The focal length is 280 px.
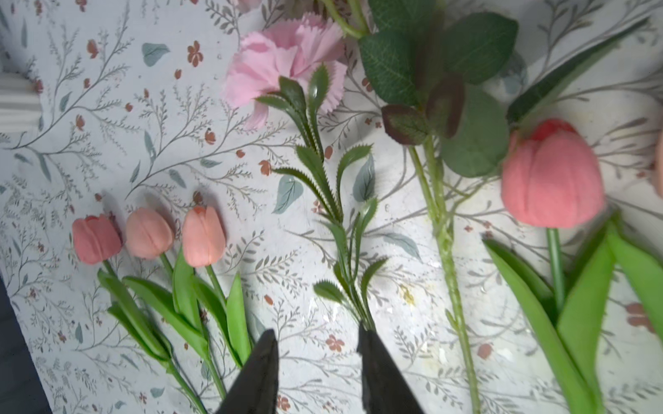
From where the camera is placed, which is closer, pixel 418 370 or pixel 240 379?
pixel 240 379

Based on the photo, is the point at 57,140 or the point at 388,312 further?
the point at 57,140

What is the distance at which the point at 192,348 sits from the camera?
10.83 inches

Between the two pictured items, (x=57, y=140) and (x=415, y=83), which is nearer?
(x=415, y=83)

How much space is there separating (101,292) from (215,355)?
0.176 meters

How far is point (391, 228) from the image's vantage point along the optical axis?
7.42 inches

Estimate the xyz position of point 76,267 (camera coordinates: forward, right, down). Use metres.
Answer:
(0.350, -0.320, 0.070)

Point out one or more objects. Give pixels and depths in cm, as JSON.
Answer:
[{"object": "carnation", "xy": [285, 60], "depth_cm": 13.2}]

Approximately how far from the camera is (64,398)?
44.3cm

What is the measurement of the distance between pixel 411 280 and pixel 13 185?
51.7 centimetres

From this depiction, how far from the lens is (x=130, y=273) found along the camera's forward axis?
0.310m

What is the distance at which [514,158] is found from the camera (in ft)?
0.427

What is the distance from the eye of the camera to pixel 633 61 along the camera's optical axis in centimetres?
12.7

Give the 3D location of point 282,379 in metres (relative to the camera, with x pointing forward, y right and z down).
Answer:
(0.260, -0.044, 0.141)

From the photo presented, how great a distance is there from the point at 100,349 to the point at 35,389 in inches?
10.65

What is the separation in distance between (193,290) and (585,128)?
303 mm

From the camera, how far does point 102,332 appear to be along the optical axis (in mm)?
359

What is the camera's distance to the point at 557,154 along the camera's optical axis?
121mm
